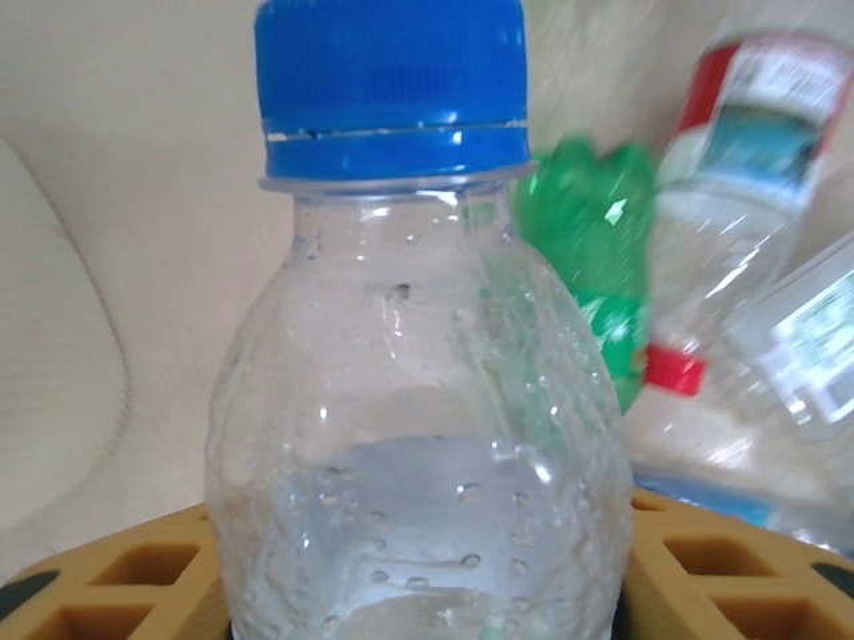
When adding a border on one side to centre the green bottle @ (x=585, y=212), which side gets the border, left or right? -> right
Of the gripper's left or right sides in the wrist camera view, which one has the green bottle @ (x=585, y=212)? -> right
